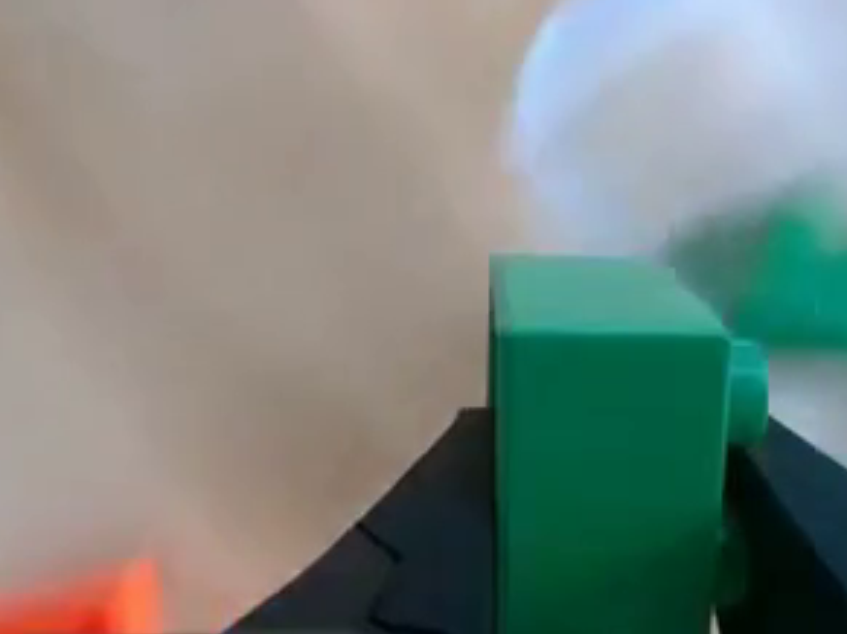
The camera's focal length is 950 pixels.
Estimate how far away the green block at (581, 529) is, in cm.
8.2
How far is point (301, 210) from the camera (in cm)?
19.8
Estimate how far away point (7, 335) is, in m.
0.188
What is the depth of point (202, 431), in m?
0.193
